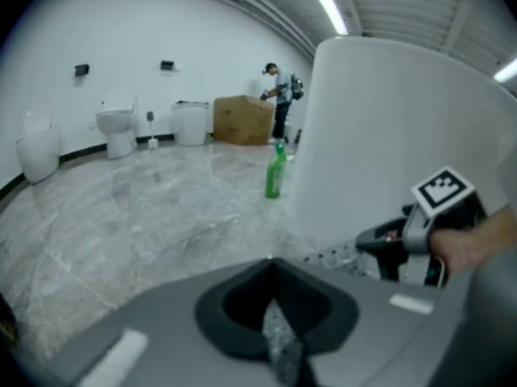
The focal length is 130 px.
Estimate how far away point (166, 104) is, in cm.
135.9
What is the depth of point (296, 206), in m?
0.433
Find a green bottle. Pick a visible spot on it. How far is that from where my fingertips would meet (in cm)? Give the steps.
Where the fingertips would meet: at (279, 254), depth ≈ 11.0 cm
Green bottle: at (276, 169), depth ≈ 52.7 cm
Forward = object depth − fingertip depth = 52.7 − 11.0 = 41.7 cm
Right of the fingertips ≈ 1.8 cm
Down from the fingertips ≈ -14.4 cm
Total distance = √(forward² + right² + down²) = √(41.7² + 1.8² + (-14.4)²) = 44.2 cm
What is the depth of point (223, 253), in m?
0.306
